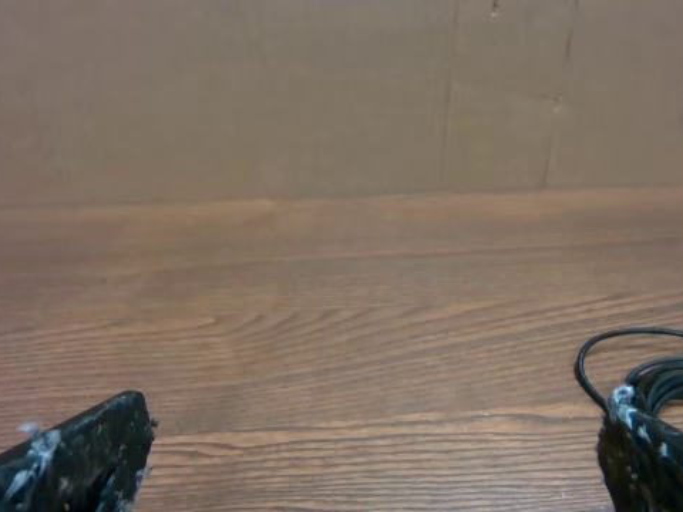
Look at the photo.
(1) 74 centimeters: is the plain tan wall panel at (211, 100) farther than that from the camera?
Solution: no
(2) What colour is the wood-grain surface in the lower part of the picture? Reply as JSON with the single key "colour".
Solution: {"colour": "brown"}
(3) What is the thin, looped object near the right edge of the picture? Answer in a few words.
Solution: A coiled cable
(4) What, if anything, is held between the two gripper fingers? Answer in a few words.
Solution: Nothing
